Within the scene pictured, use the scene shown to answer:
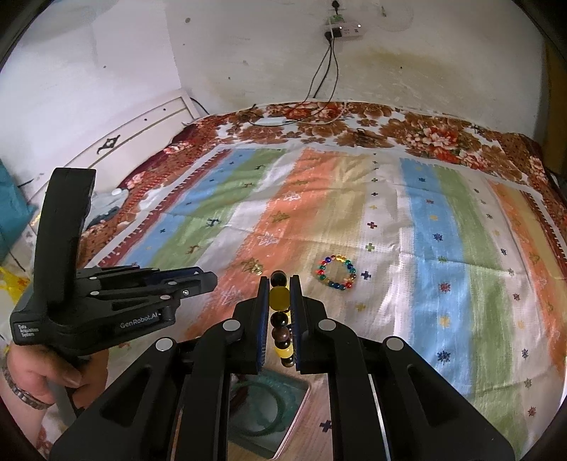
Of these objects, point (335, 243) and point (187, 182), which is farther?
point (187, 182)

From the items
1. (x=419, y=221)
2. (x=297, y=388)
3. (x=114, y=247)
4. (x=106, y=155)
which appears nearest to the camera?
(x=297, y=388)

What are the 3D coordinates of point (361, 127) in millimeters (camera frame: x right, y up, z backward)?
(313, 418, -755)

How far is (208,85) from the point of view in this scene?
40.08 inches

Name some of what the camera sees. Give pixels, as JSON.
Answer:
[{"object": "green bangle", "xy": [269, 407]}, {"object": "black-and-yellow bead bracelet", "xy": [280, 301]}, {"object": "tray", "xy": [294, 418]}]

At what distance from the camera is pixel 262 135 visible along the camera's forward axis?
865 millimetres

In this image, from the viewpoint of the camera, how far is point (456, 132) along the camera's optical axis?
61.9 centimetres

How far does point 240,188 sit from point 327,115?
586mm

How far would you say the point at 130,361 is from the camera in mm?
238

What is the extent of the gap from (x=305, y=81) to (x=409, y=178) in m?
0.72

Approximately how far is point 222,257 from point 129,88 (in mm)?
1107

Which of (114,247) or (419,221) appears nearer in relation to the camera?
(419,221)

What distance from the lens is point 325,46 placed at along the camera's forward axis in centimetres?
70.1

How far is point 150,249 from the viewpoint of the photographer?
17.42 inches

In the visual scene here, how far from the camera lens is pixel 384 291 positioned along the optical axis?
0.972 feet

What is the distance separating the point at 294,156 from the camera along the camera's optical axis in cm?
65.5

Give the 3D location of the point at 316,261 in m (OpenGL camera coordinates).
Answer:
(0.056, -0.049, -0.362)

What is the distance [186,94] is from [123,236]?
3.449 ft
